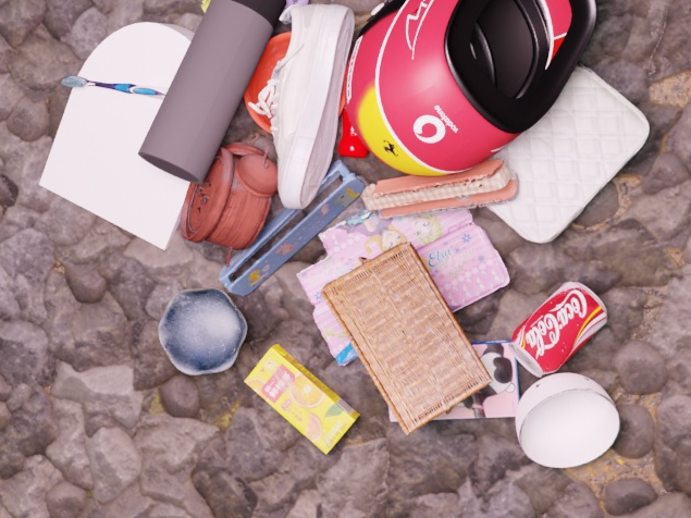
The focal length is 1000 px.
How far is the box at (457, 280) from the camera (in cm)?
119.5
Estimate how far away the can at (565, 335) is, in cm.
113.0
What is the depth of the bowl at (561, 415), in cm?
112.9
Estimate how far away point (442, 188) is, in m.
1.116
